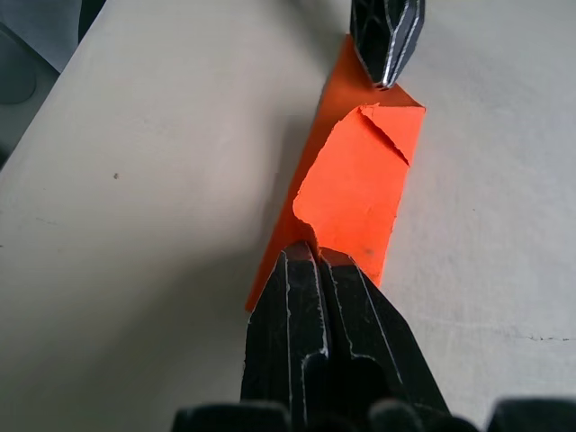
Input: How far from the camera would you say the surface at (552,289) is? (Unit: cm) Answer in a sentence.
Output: Seen from the camera, the surface at (552,289) lies at a depth of 12.8 centimeters.
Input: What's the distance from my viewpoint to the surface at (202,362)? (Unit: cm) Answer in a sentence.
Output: In camera coordinates, the surface at (202,362) has a depth of 8.4 centimeters.
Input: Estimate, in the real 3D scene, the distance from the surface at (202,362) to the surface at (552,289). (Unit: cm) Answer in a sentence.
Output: A straight line from the surface at (202,362) to the surface at (552,289) would be 12.6 centimeters long.
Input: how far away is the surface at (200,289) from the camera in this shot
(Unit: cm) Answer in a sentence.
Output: The distance from the camera to the surface at (200,289) is 9.1 centimeters.
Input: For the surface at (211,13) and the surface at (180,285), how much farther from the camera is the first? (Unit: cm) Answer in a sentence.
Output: Compared with the surface at (180,285), the surface at (211,13) is farther from the lens by 4.8 centimeters.
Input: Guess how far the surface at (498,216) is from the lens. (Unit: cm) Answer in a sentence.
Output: The camera sees the surface at (498,216) at a depth of 13.7 centimeters.
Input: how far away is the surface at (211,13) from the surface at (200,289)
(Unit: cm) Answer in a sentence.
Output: The real-world distance between the surface at (200,289) and the surface at (211,13) is approximately 11.0 centimeters.
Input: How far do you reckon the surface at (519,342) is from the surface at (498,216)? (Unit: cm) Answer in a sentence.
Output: The distance from the surface at (519,342) to the surface at (498,216) is 4.8 centimeters.
